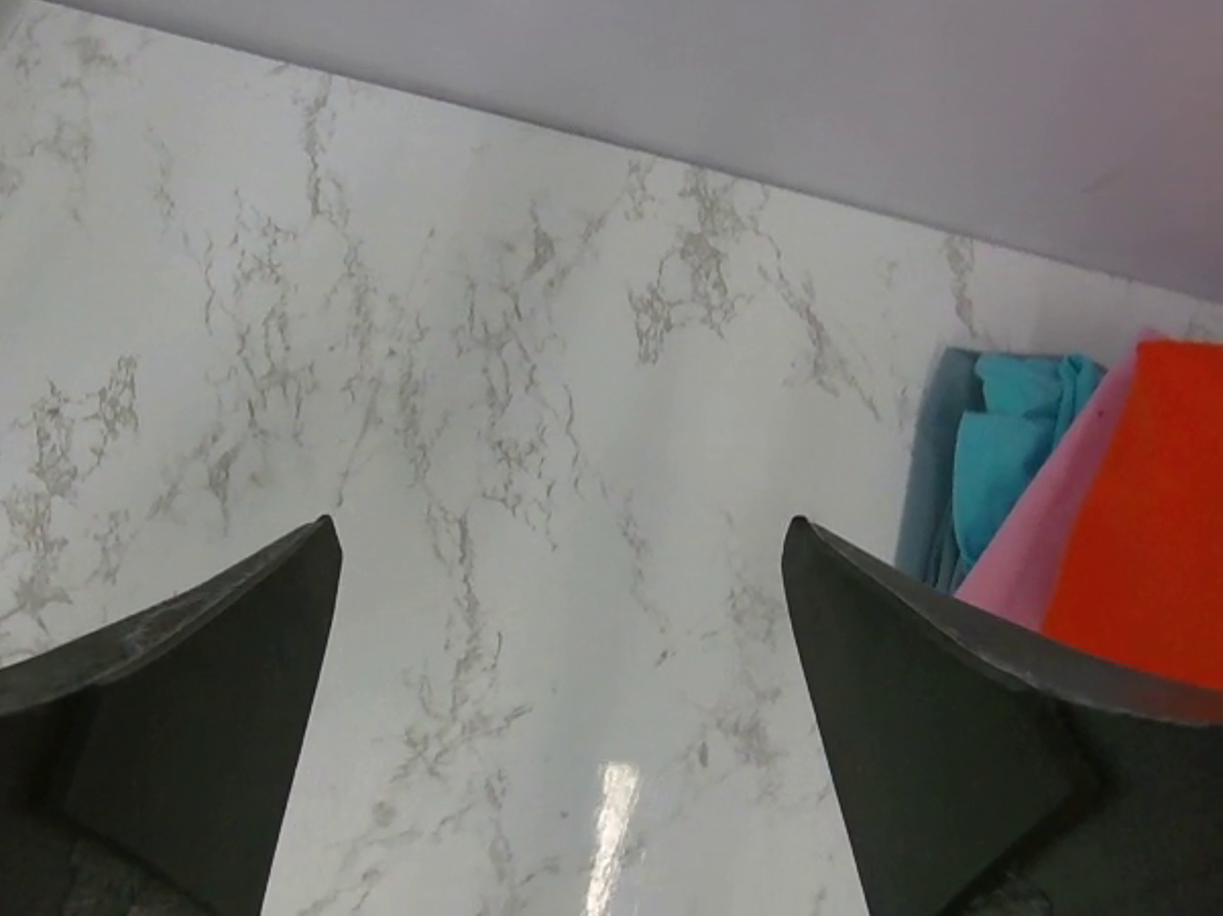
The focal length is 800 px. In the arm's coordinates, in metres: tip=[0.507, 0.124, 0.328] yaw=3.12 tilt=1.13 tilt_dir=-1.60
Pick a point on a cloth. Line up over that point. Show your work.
Cloth: at (1138, 589)
Where the gripper would land: (561, 613)
Offset right in the image ≈ 0.254 m
Offset up in the image ≈ 0.002 m
Image right, in the arm's axes = (cos(yaw), sin(yaw)) = (cos(3.12), sin(3.12)) = (-1.000, 0.022)
Image up, in the arm's axes = (-sin(yaw), cos(yaw)) = (-0.022, -1.000)
Move = offset right · image right + offset up · image up = 0.254 · (-1.000, 0.022) + 0.002 · (-0.022, -1.000) = (-0.254, 0.004) m
Goal = tip + move = (0.507, 0.124) + (-0.254, 0.004) = (0.253, 0.128) m
Distance to move = √((-0.254)² + 0.004²) = 0.254 m
Already lined up (within 0.02 m)? 0.254 ≥ 0.02, so no
